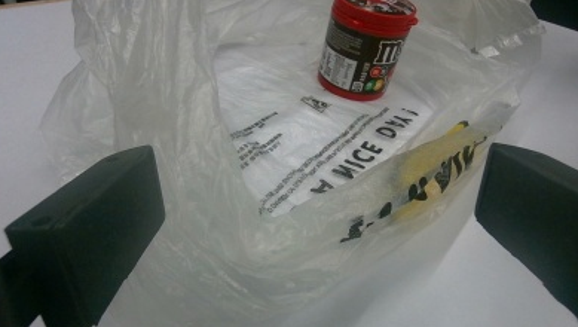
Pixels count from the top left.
**Question:** Give me the depth of the spot at pixel [520, 66].
**Answer:** 26.8 cm

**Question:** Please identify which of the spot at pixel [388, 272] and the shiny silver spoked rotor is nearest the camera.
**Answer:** not in view

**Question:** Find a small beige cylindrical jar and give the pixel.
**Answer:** can't see any small beige cylindrical jar

**Question:** Give a pixel on the red-lidded candy tub, and its distance along the optical axis in centimeters.
**Answer:** [366, 45], 24.3 cm

